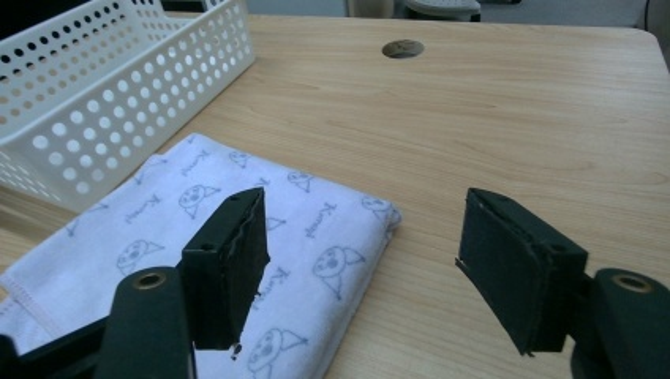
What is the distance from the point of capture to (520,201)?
232 mm

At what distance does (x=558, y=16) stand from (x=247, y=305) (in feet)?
6.867

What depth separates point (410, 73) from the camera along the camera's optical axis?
365 millimetres

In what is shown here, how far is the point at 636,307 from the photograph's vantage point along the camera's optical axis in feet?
0.184

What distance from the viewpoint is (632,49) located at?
34.2 cm

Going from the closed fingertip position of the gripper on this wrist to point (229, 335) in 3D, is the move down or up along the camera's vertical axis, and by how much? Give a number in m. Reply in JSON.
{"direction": "down", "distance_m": 0.024}

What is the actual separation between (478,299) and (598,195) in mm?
118

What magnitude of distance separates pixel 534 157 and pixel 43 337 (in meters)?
0.333

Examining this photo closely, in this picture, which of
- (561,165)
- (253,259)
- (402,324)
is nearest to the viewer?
(253,259)

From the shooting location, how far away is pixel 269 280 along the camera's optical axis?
0.189m

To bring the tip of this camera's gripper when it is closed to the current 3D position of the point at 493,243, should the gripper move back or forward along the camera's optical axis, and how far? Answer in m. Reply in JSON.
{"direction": "back", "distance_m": 0.030}

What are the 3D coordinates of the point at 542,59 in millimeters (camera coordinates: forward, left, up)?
(352, -215, 134)

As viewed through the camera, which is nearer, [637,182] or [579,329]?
[579,329]

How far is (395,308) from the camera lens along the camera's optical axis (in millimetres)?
192

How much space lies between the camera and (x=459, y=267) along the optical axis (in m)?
0.204

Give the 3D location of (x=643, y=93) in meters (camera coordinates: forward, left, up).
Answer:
(0.293, -0.265, 0.082)

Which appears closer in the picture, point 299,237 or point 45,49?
point 299,237

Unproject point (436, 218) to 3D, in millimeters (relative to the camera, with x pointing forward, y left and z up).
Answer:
(231, -69, -20)

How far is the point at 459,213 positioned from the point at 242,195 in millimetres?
175

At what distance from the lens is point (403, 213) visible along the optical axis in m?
0.238

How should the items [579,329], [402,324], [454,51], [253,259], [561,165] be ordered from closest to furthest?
[579,329]
[253,259]
[402,324]
[561,165]
[454,51]

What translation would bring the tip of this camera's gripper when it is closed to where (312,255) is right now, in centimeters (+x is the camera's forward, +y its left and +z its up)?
(8.0, 2.1, -3.0)

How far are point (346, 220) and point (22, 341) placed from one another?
0.617ft

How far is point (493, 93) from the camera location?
1.050 feet

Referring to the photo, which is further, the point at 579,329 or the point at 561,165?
the point at 561,165

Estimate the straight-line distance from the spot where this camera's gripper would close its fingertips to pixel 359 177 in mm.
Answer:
156

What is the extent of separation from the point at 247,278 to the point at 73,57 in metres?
0.481
